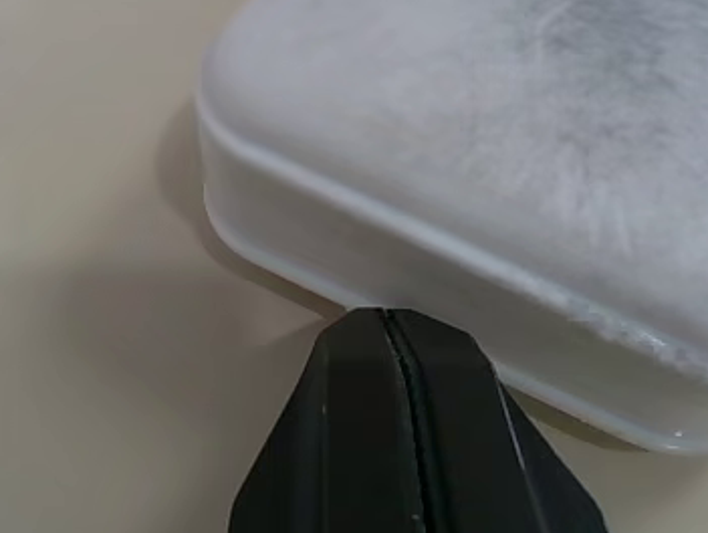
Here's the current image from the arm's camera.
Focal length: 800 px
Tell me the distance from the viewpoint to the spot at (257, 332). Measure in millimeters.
108 mm
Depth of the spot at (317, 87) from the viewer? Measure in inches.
3.5 in
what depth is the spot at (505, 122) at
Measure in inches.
3.5 in
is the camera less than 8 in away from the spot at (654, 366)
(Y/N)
Y
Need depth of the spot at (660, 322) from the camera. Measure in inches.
3.1 in
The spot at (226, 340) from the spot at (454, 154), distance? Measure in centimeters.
4.2 cm
